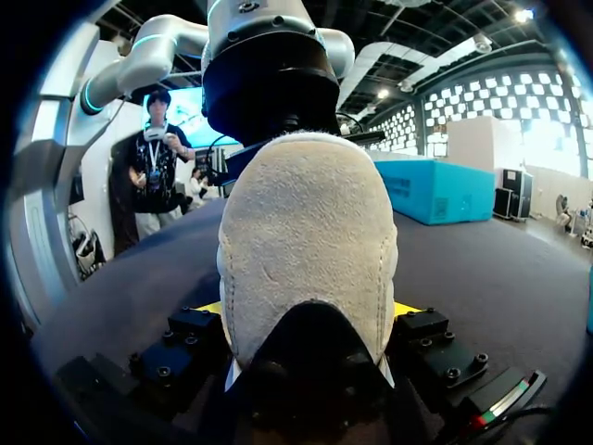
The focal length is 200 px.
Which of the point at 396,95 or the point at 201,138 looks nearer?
the point at 201,138

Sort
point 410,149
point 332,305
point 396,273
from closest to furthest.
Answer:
1. point 332,305
2. point 396,273
3. point 410,149

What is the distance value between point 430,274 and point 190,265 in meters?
0.304

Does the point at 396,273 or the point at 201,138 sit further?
the point at 201,138

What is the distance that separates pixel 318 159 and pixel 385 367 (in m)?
0.086

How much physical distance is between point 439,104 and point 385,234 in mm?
7099

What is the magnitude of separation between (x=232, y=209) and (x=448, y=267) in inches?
9.98

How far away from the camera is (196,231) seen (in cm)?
37.6

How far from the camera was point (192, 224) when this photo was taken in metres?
0.430

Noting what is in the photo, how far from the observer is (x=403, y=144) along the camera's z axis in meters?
6.020

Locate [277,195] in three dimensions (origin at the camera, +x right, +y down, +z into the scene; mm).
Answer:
(-10, -10, 61)

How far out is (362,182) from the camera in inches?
2.47

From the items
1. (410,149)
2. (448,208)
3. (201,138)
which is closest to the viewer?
(448,208)

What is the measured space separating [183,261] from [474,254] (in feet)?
1.445

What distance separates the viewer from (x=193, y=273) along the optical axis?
0.207m

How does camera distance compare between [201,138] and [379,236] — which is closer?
[379,236]

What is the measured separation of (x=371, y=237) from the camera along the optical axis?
6.4 cm

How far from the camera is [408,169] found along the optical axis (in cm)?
42.3

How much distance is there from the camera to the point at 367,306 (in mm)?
61

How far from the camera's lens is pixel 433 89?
425.9 centimetres

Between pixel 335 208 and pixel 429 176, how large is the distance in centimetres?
39.4

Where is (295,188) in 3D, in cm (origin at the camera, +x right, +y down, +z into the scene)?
(-0.4, -1.2, 6.0)

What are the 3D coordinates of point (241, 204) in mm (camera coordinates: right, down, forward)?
(-23, -8, 62)
